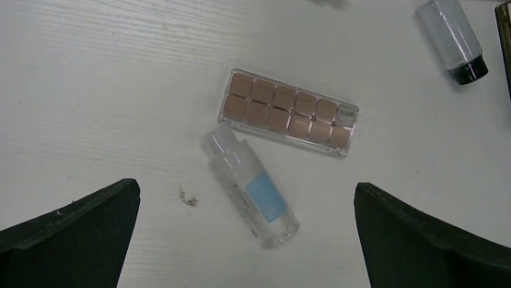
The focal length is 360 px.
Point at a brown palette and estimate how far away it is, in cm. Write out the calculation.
Position in the image: (262, 106)
Edge pixels: (224, 95), (353, 133)
Size in pixels = sqrt((353 - 224)**2 + (133 - 95)**2) = 134 px
True size ~ 12.8 cm
Distance from the camera = focal length * true size / size in pixels = 360 * 12.8 / 134 = 34.4 cm
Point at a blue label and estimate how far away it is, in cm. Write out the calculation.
Position in the image: (266, 197)
Edge pixels: (255, 179), (279, 217)
Size in pixels = sqrt((279 - 255)**2 + (217 - 179)**2) = 45 px
True size ~ 3.9 cm
Distance from the camera = focal length * true size / size in pixels = 360 * 3.9 / 45 = 31.2 cm
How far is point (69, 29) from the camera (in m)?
0.30
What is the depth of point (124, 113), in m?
0.32
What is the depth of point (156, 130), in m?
0.32
